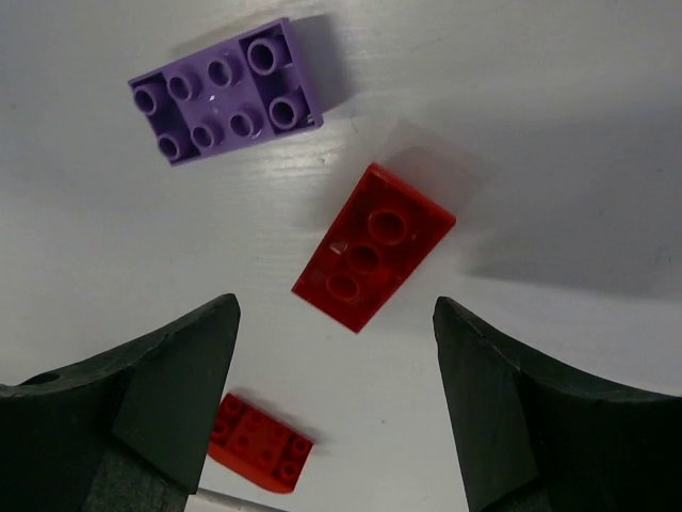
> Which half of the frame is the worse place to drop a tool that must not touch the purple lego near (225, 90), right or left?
left
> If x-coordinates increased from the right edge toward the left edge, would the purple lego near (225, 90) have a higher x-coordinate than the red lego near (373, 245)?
yes
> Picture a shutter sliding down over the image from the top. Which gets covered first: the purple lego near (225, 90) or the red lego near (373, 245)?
the purple lego
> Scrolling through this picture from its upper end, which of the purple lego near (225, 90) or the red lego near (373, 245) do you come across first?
the purple lego
